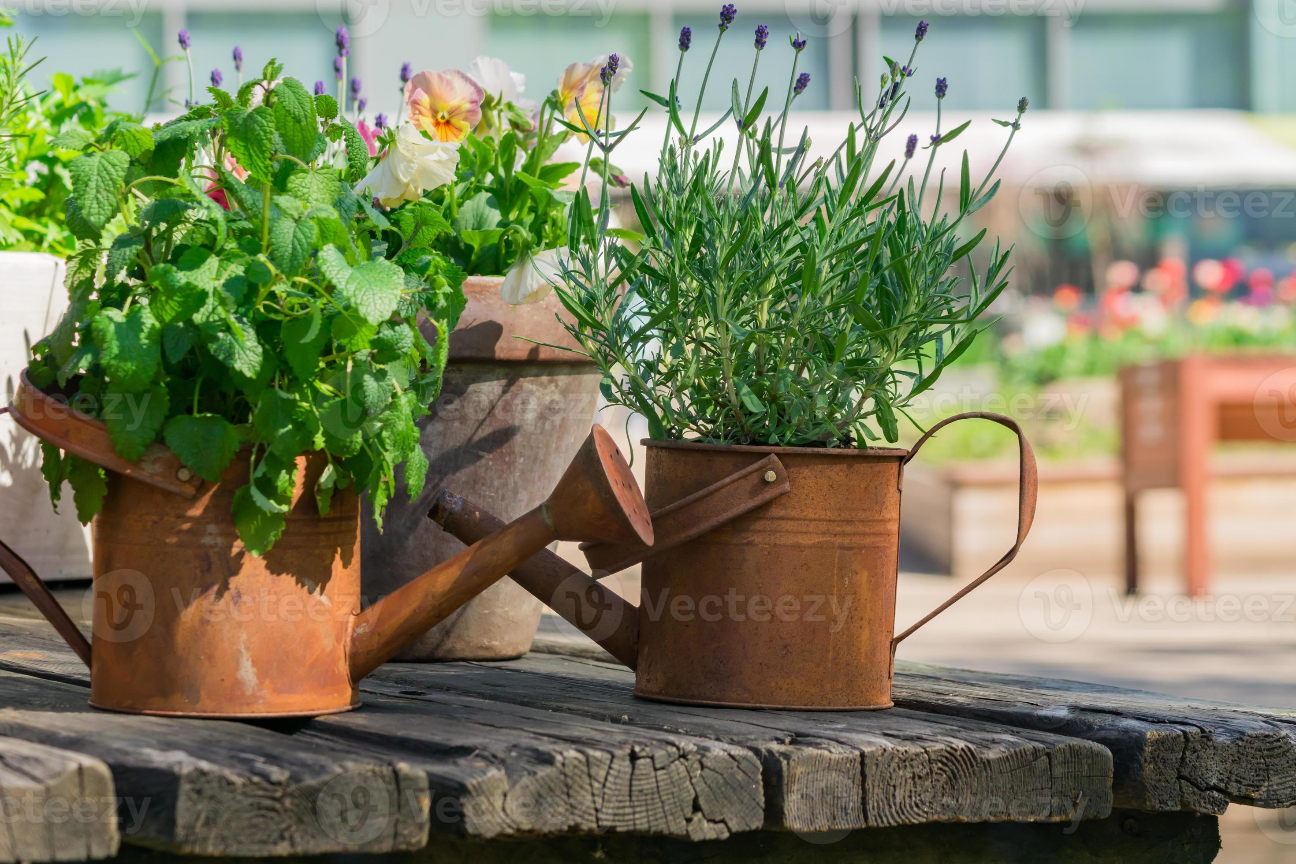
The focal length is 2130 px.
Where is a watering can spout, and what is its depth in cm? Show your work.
Location: (508, 547)
Edge pixels: (350, 650), (630, 474)
Size in pixels = √((630 - 350)² + (650 - 474)²) = 331 px
True size ≈ 17.6 cm
Distance from the camera = focal length · true size / size in pixels = 2130 · 17.6 / 331 = 113.3 cm
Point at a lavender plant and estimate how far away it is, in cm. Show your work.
Location: (778, 270)
Edge pixels: (568, 328), (984, 231)
Size in pixels = √((984 - 568)² + (328 - 231)²) = 427 px
True size ≈ 24.1 cm
Distance from the camera = focal length · true size / size in pixels = 2130 · 24.1 / 427 = 120.2 cm
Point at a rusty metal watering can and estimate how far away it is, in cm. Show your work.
Location: (750, 573)
Edge pixels: (450, 531), (1020, 547)
Size in pixels = √((1020 - 450)² + (547 - 531)²) = 570 px
True size ≈ 31.9 cm
Distance from the camera = focal length · true size / size in pixels = 2130 · 31.9 / 570 = 119.2 cm
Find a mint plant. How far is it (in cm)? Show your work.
Location: (247, 302)
Edge pixels: (157, 127), (378, 516)
Size in pixels = √((378 - 157)² + (516 - 127)²) = 447 px
True size ≈ 22.8 cm
Distance from the camera = focal length · true size / size in pixels = 2130 · 22.8 / 447 = 108.6 cm
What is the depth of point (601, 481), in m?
1.109
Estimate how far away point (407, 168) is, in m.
1.214
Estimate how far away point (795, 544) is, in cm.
118.4
